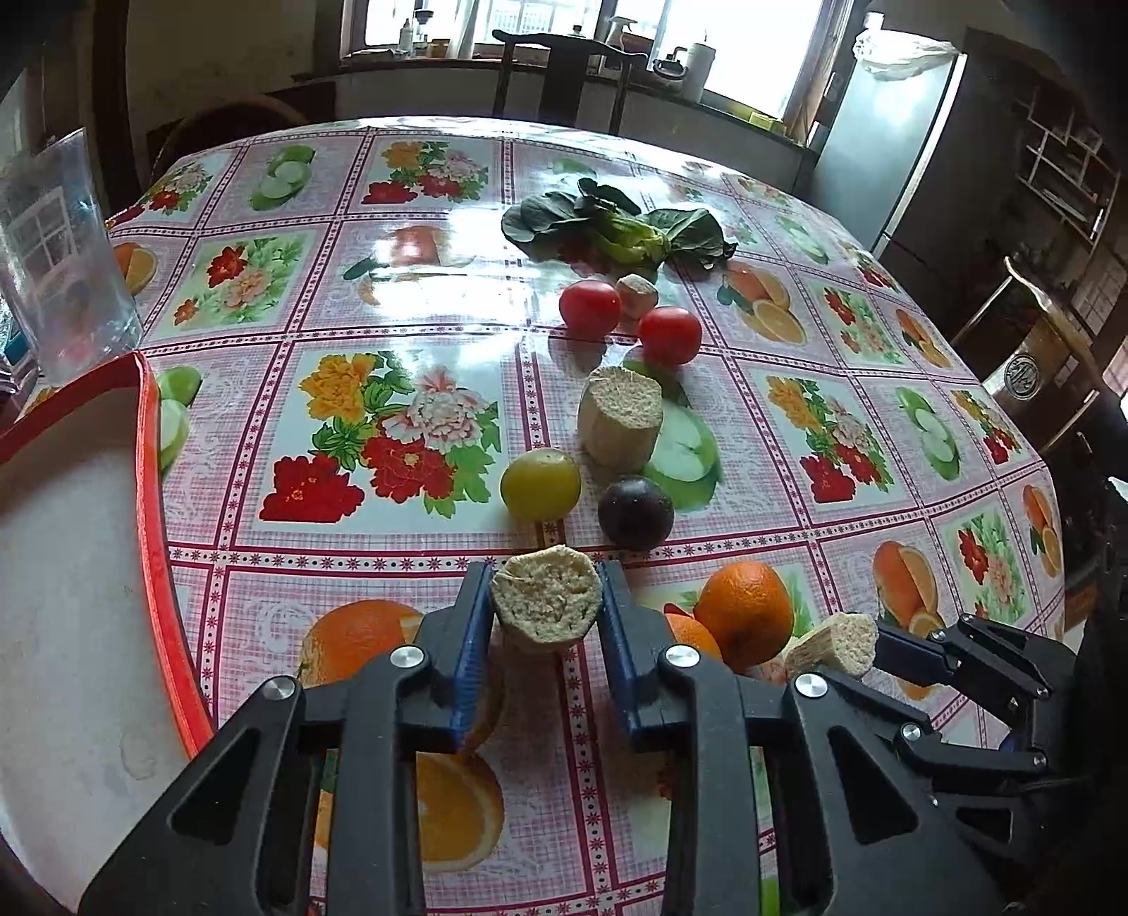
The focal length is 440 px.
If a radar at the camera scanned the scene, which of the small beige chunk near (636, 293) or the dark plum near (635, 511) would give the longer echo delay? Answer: the small beige chunk
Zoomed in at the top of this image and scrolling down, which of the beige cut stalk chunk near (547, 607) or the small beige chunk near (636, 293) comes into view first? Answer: the small beige chunk
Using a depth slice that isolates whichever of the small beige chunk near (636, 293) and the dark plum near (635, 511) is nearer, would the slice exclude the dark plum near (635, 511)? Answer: no
